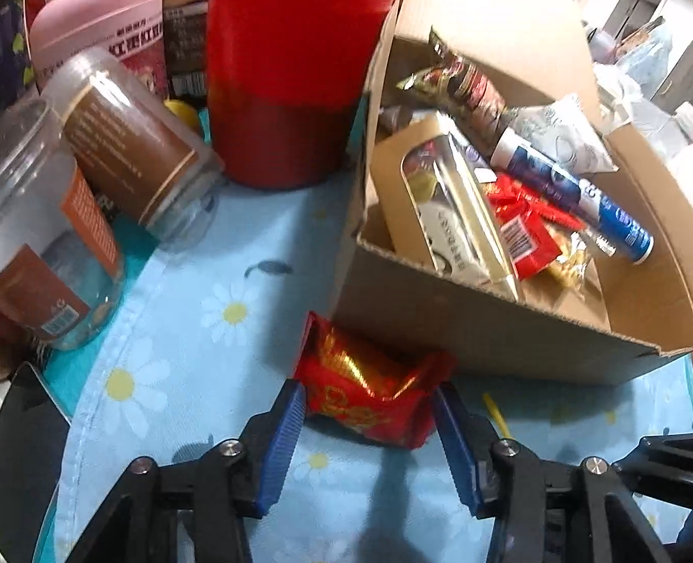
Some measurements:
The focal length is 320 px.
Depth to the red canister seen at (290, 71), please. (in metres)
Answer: approx. 0.118 m
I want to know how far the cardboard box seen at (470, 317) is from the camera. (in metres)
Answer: approx. 0.098 m
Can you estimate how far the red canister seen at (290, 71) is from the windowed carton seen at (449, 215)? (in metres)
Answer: approx. 0.096 m
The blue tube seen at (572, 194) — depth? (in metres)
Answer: approx. 0.172 m
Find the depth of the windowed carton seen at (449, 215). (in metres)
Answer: approx. 0.120 m
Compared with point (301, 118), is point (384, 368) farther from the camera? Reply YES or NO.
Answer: NO
